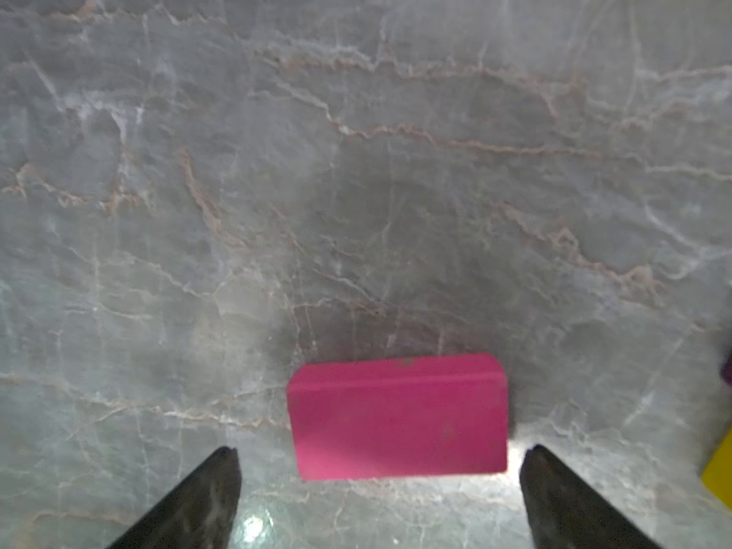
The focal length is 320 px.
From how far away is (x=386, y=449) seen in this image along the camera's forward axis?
0.091 m

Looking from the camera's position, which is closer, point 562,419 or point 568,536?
point 568,536

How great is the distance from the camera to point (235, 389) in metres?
0.110

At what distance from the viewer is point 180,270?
10.4 centimetres

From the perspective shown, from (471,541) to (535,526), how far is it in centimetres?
3.6

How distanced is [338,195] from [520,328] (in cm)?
6.4

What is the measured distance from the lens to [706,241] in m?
0.083

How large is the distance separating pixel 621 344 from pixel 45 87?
0.181 metres

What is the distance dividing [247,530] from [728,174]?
18.2 centimetres

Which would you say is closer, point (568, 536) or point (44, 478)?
point (568, 536)

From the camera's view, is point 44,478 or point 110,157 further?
point 44,478

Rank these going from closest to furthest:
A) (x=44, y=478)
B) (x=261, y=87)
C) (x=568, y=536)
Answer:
(x=568, y=536)
(x=261, y=87)
(x=44, y=478)

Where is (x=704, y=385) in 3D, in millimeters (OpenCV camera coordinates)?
(98, 30, 90)

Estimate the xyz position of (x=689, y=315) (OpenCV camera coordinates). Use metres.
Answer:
(0.091, 0.011, 0.087)

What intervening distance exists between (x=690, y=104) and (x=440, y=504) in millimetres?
130

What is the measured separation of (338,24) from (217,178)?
2.03 inches

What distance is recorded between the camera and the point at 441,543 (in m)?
0.112

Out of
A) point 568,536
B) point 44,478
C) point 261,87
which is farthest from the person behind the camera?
point 44,478

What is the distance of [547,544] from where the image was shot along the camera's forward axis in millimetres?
79

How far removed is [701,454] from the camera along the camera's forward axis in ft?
0.307

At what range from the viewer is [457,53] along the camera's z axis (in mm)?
83

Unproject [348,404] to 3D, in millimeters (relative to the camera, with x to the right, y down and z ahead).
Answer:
(-5, 34, 90)

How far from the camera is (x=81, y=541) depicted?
0.132 m
